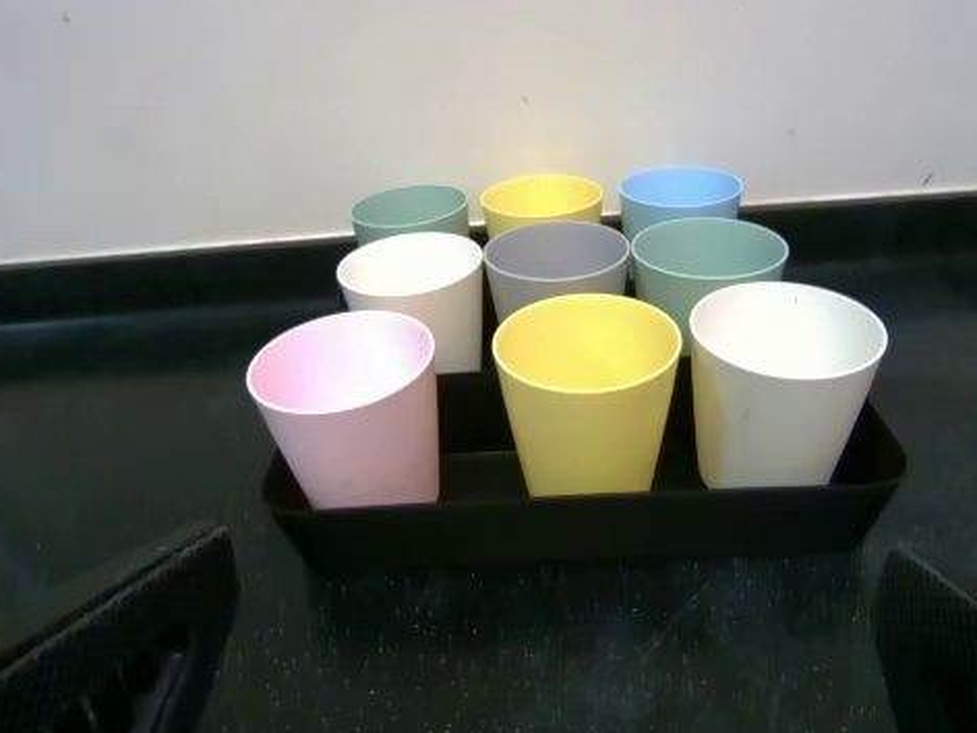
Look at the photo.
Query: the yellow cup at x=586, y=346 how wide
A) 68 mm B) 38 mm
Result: A) 68 mm
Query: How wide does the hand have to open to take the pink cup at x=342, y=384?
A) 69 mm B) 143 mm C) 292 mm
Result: A) 69 mm
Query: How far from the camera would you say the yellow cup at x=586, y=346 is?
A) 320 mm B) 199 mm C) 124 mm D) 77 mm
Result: A) 320 mm
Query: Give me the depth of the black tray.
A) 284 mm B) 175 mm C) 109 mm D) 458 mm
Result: A) 284 mm
